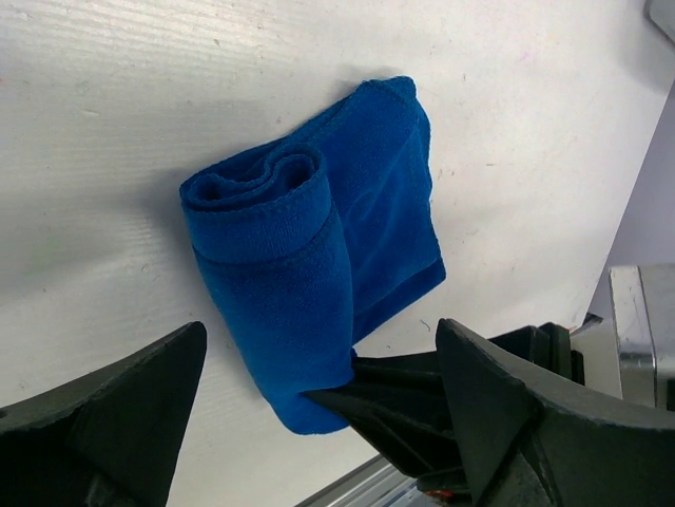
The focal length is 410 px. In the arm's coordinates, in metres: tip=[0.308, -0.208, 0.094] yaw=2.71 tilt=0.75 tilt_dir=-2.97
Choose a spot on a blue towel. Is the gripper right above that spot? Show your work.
Blue towel: at (314, 243)
Spot straight below the gripper: (277, 290)
Offset right in the image ≈ 0.016 m
Offset up in the image ≈ 0.017 m
Image right, in the arm's axes = (cos(yaw), sin(yaw)) = (cos(2.71), sin(2.71)) = (-0.908, 0.418)
Image up, in the arm's axes = (-sin(yaw), cos(yaw)) = (-0.418, -0.908)
Move = offset right · image right + offset up · image up = 0.016 · (-0.908, 0.418) + 0.017 · (-0.418, -0.908) = (-0.022, -0.009) m
Goal = tip + move = (0.308, -0.208) + (-0.022, -0.009) = (0.286, -0.217) m
Distance to move = √((-0.022)² + (-0.009)²) = 0.024 m
Lined up (within 0.02 m)? 0.024 ≥ 0.02, so no
